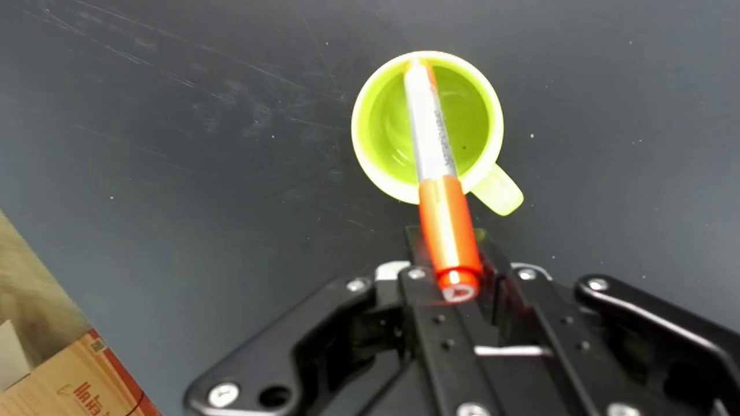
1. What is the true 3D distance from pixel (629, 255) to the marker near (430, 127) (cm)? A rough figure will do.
24 centimeters
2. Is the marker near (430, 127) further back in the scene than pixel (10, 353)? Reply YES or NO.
NO
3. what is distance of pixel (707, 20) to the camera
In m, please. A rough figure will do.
0.28 meters
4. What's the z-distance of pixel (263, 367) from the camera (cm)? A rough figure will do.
9 centimeters
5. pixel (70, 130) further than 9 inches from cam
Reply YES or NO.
YES
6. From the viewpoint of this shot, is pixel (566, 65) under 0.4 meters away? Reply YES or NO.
YES
